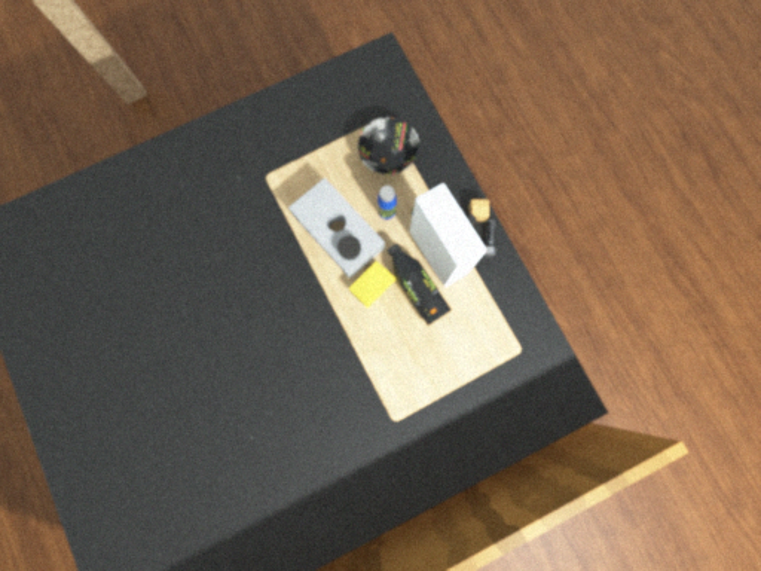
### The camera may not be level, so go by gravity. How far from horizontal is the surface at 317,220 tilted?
0 degrees

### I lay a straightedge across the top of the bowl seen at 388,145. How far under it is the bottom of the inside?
4 cm

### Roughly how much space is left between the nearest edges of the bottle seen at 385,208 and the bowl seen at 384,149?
5 cm

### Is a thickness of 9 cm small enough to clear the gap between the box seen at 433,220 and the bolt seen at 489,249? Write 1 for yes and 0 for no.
0

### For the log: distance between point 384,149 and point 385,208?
18 cm

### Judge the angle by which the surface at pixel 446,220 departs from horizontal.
0 degrees

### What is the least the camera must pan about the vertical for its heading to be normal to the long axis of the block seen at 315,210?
48 degrees

